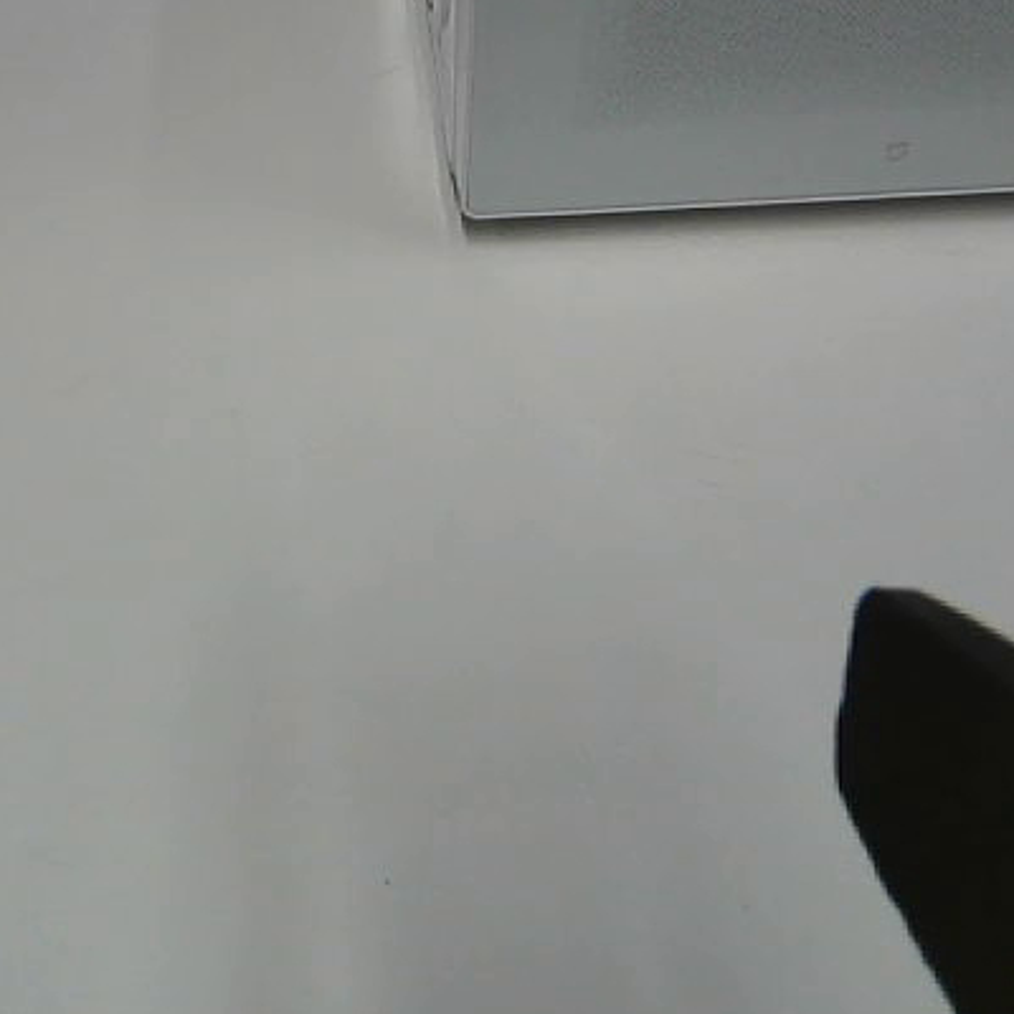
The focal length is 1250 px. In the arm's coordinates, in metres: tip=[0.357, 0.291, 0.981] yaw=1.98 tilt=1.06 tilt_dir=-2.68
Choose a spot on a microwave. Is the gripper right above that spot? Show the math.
Microwave: at (683, 6)
Where the gripper would land: below the picture
Offset right in the picture ≈ 0.112 m
Offset up in the picture ≈ 0.335 m
Picture right, in the arm's axes = (cos(yaw), sin(yaw)) = (cos(1.98), sin(1.98)) = (-0.398, 0.917)
Picture up, in the arm's axes = (-sin(yaw), cos(yaw)) = (-0.917, -0.398)
Move = offset right × picture right + offset up × picture up = 0.112 × (-0.398, 0.917) + 0.335 × (-0.917, -0.398) = (-0.352, -0.031) m
New position = tip + move = (0.357, 0.291) + (-0.352, -0.031) = (0.005, 0.260) m
Distance to move = √((-0.352)² + (-0.031)²) = 0.353 m
Lined up (within 0.02 m)? 0.353 ≥ 0.02, so no
